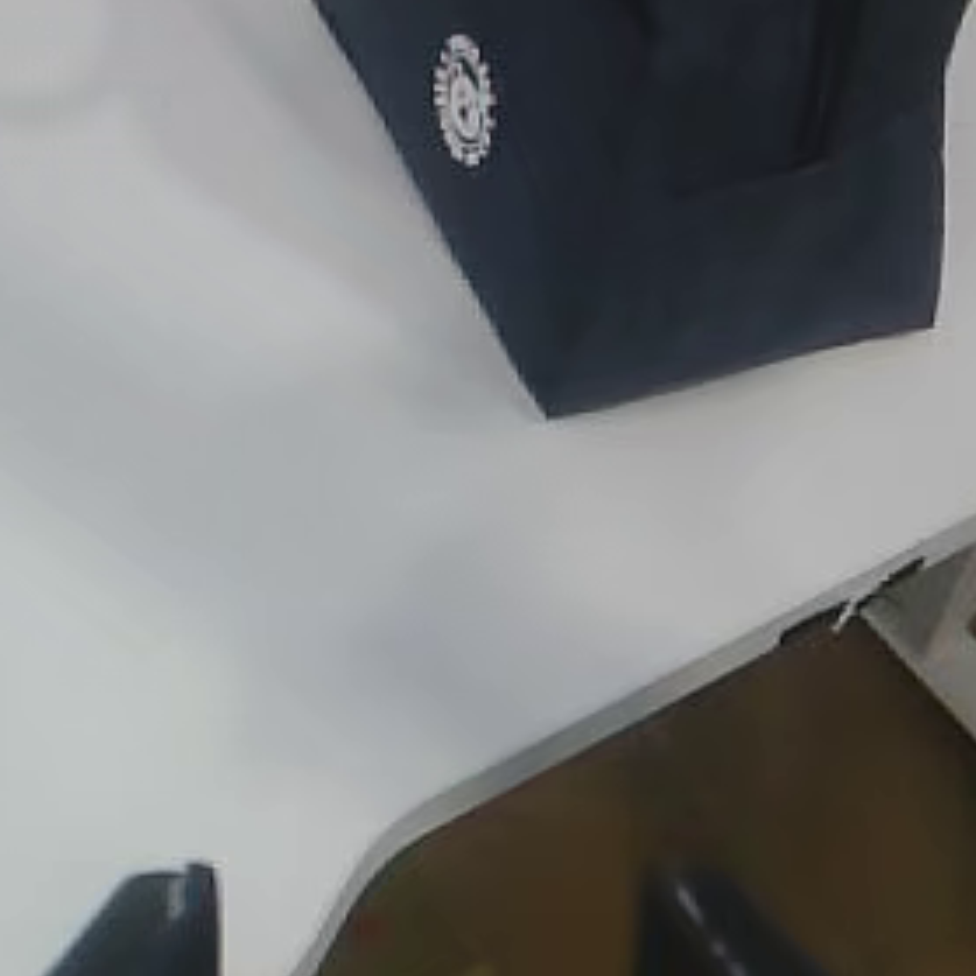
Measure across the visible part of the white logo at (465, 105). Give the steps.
Actual size ≈ 3.7 cm
Endpoints: (465, 36), (465, 166)
Size in the image = 166 − 36 = 130 px
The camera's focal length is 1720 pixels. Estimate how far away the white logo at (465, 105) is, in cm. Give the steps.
Distance = focal length × actual size / size in the image = 1720 × 3.7 / 130 = 49.0 cm
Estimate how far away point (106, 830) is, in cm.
41.5
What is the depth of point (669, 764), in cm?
130.5
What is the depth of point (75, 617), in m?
0.454
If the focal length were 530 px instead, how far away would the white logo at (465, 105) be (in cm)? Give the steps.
Distance = focal length × actual size / size in the image = 530 × 3.7 / 130 = 15.1 cm
